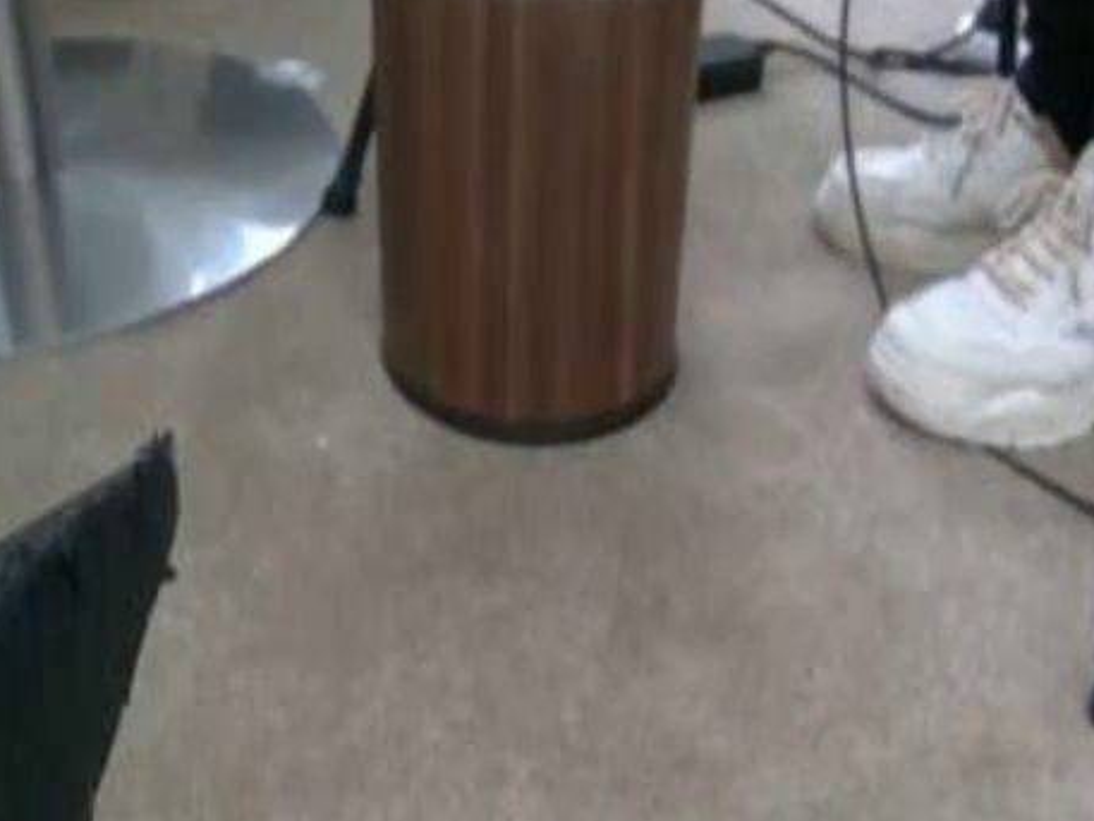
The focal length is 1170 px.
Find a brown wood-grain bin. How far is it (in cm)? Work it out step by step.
Pixel: (532, 135)
Opposite edges: (373, 135), (689, 142)
Span in pixels = sqrt((689 - 373)^2 + (142 - 135)^2) = 316 px
True span ≈ 21.1 cm
Depth = focal length * true span / span in pixels = 1170 * 21.1 / 316 = 78.1 cm
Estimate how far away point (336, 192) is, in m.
1.047
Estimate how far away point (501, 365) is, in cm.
78.6
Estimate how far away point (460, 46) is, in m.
0.710
